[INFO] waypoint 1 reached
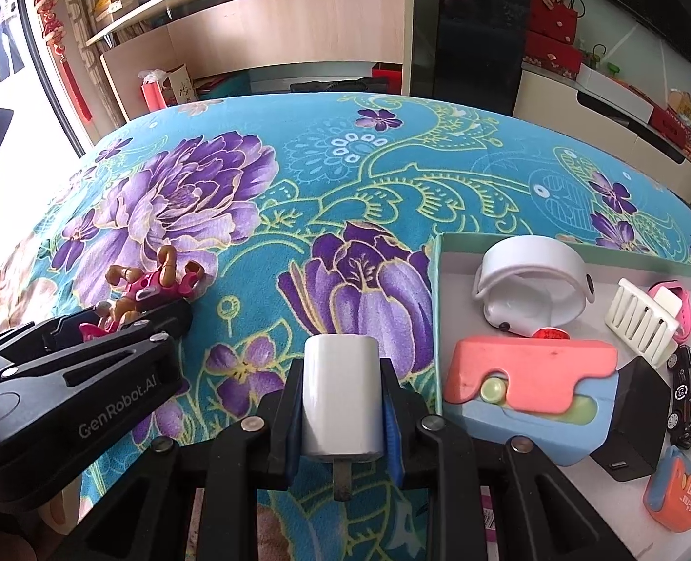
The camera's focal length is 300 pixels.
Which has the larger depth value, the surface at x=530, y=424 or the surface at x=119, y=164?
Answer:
The surface at x=119, y=164 is more distant.
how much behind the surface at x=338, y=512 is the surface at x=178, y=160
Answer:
The gap is 15.6 cm.
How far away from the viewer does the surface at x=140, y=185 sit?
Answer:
Depth: 23.3 cm.
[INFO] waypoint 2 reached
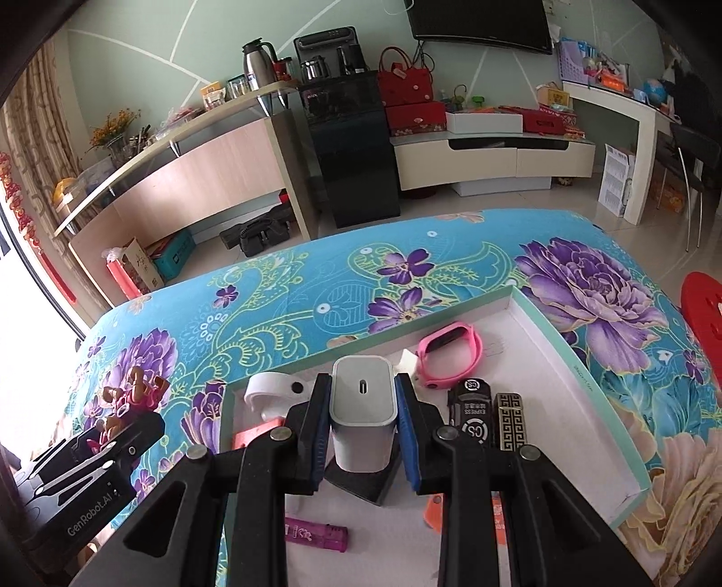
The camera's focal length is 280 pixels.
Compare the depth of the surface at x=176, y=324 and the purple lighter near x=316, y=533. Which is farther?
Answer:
The surface at x=176, y=324 is more distant.
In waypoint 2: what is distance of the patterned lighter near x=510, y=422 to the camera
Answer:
It's 16.0 cm away.
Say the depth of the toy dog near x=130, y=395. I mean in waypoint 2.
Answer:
That's 12.8 cm.
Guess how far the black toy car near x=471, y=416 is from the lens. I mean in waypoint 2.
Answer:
Roughly 16.6 cm.
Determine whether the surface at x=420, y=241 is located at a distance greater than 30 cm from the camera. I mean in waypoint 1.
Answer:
no
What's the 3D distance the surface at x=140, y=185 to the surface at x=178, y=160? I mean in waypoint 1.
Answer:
4.6 cm
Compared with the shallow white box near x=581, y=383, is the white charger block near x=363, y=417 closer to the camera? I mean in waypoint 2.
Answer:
yes
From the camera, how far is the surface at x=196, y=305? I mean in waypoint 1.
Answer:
Roughly 15.4 cm.
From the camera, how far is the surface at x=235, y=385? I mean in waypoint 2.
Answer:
About 23.5 cm.
